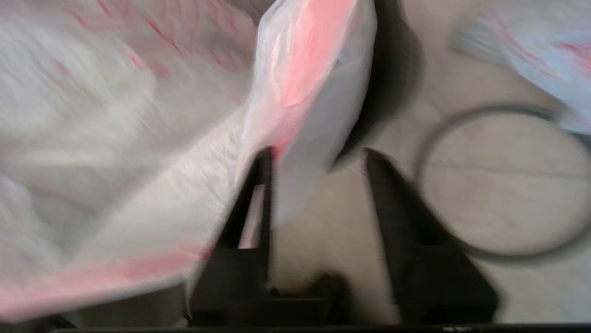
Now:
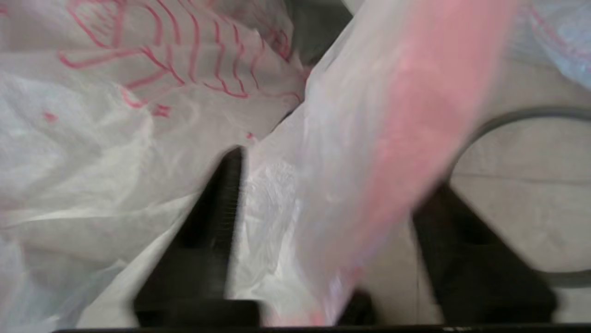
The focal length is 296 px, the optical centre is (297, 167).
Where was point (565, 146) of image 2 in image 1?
[522, 140]
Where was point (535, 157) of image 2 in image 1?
[497, 149]
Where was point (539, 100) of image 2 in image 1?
[501, 97]
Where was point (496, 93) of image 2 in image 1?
[465, 90]
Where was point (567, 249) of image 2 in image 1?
[521, 233]
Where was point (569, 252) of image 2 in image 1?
[523, 235]
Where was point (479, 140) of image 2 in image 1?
[449, 133]
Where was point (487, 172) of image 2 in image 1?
[456, 162]
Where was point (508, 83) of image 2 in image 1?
[476, 82]
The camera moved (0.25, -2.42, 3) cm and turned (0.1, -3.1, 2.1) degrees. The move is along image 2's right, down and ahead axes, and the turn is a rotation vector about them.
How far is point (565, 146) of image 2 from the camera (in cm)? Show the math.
In image 1: (522, 140)
Lens distortion: too large to triangulate
Depth ≈ 36.6 cm
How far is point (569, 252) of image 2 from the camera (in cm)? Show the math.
In image 1: (523, 235)
Lens distortion: too large to triangulate
Depth ≈ 39.4 cm
